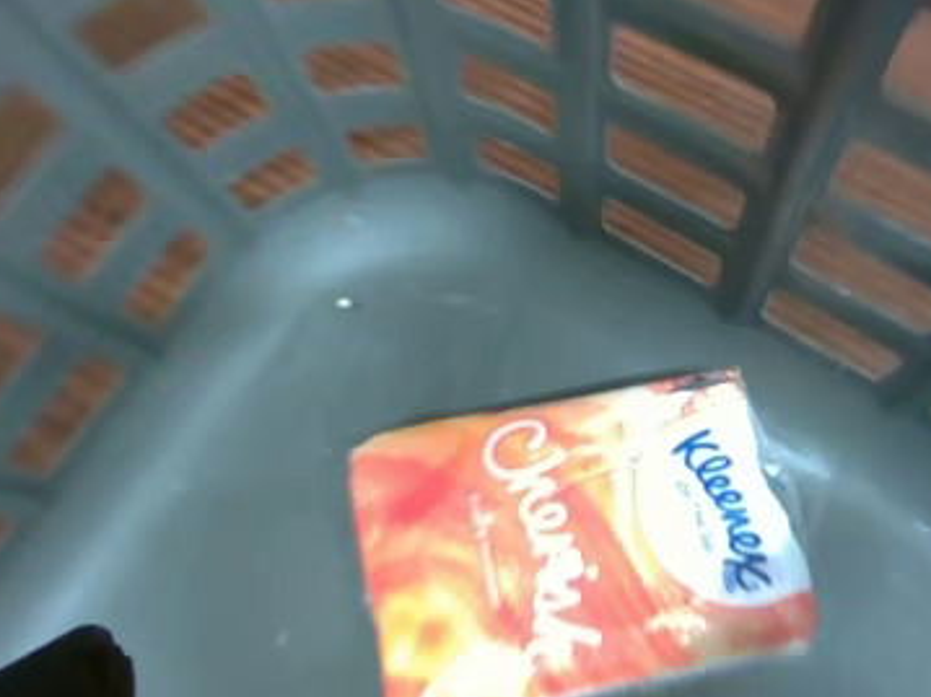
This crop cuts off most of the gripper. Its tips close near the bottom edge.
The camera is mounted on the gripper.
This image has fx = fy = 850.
remaining gripper advance to the orange tissue pack near (582, 560): 47 millimetres
sideways offset of the orange tissue pack near (582, 560) from fingertips: right 8 millimetres
